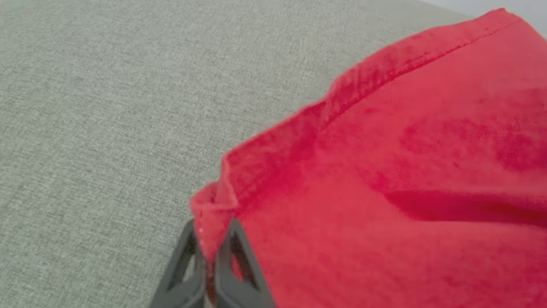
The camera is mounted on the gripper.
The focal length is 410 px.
How far from the camera would you say the garment at (461, 234) is? 15.2cm
I want to know how far the garment at (461, 234) is from the spot at (532, 168). 6.5cm
what is distance of the spot at (450, 49) to the camera 24.8cm
